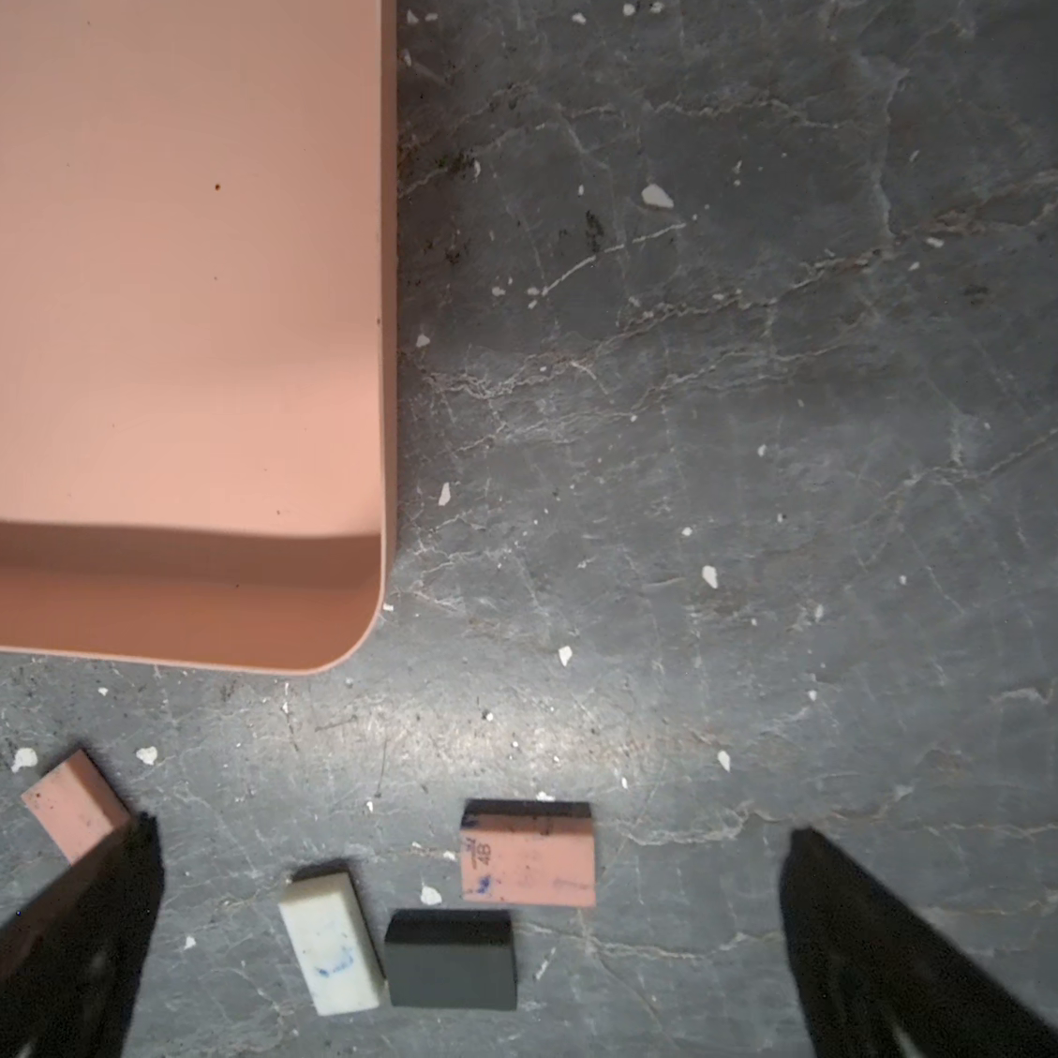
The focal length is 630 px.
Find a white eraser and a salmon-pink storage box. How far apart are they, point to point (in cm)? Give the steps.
White eraser: pixel (319, 907), depth ≈ 22.2 cm
Salmon-pink storage box: pixel (81, 388), depth ≈ 21.2 cm
Gap in the image plane ≈ 18.5 cm
Depth gap = 22.2 - 21.2 = 1.0 cm
Distance = sqrt(gap in the image plane^2 + depth gap^2) = sqrt(18.5^2 + 1.0^2) = 18.5 cm
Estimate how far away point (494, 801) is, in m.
0.217
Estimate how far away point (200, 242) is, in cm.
19.9
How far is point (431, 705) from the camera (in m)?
0.215
